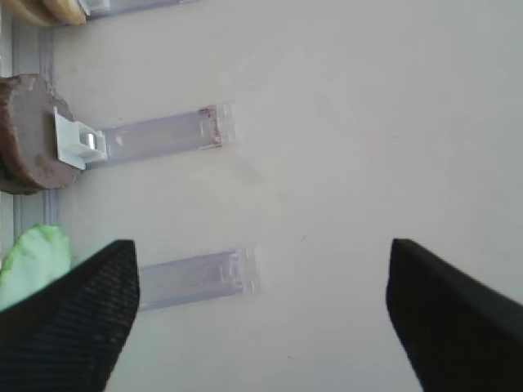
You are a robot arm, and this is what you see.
The side offset from the fingertips to the lettuce at (33, 262) works out to 5.8 inches left.
For the fingertips to be even with the lettuce at (33, 262), the arm must advance 4.7 inches.
